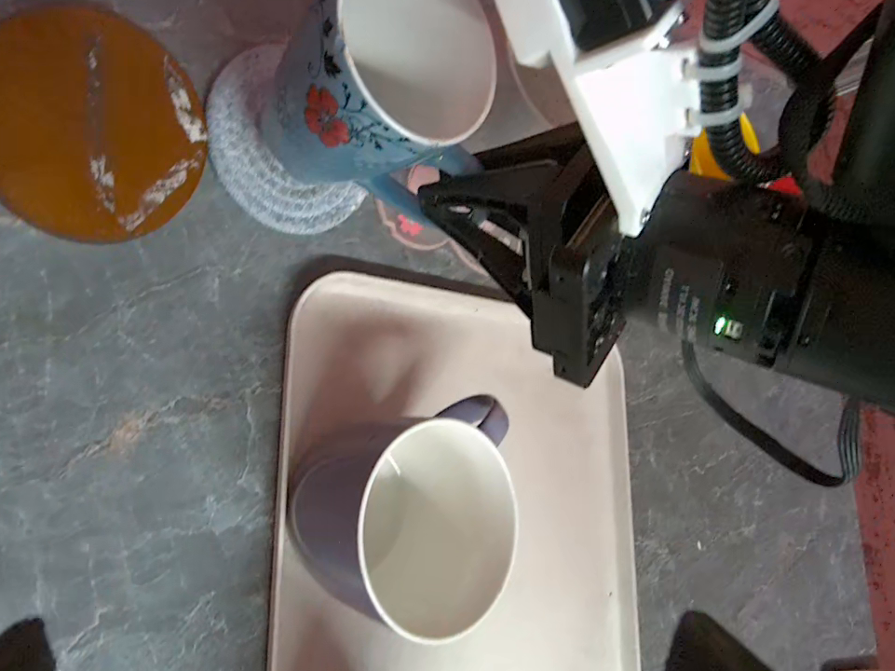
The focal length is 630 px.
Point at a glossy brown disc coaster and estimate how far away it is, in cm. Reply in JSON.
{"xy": [72, 125], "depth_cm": 29.4}
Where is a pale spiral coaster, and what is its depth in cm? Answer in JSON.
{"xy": [246, 174], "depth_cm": 34.1}
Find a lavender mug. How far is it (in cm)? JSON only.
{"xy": [334, 512], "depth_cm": 27.1}
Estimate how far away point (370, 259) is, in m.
0.382
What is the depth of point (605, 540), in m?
0.443
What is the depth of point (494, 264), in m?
0.284
